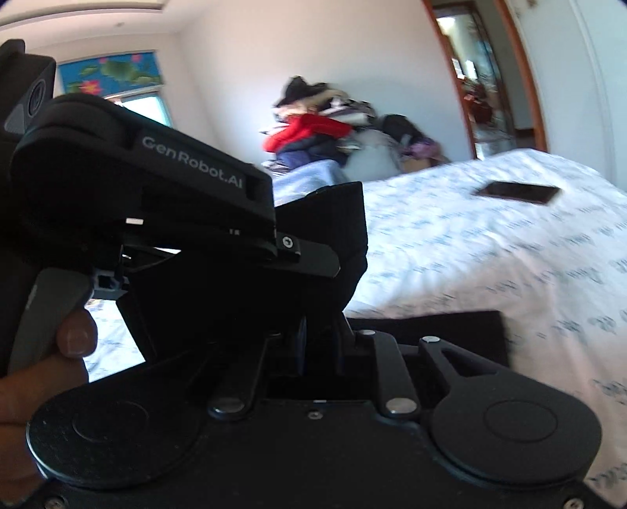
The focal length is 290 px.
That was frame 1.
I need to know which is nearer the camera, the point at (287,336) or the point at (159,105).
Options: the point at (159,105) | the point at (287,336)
the point at (287,336)
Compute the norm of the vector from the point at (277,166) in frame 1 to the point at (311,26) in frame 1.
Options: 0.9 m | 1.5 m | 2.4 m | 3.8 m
1.5 m
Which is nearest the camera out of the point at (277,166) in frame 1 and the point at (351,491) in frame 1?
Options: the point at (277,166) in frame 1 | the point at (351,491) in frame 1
the point at (351,491) in frame 1
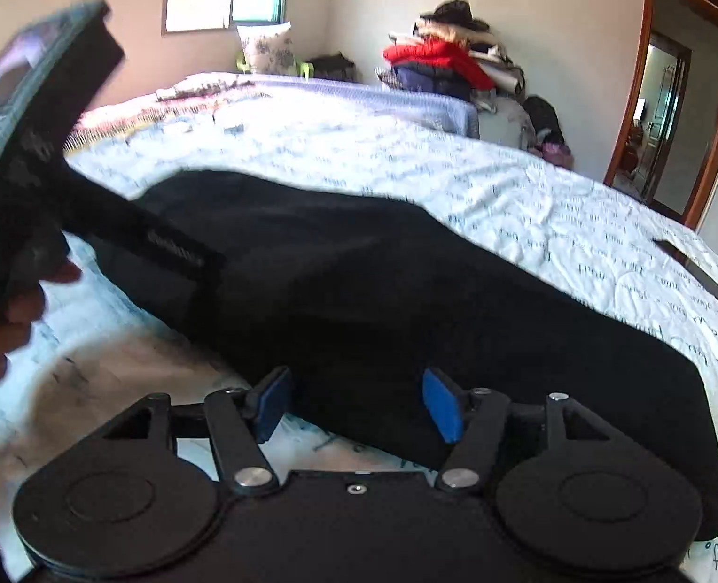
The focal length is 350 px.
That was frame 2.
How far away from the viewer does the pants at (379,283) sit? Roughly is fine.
0.2 m
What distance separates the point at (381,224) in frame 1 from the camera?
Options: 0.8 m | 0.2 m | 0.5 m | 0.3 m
0.5 m
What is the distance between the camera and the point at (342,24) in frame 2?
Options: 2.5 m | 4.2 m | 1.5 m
2.5 m
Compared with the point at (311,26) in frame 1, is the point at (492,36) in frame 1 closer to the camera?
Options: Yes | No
No
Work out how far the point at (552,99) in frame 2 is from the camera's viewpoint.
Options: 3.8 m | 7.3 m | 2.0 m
2.0 m
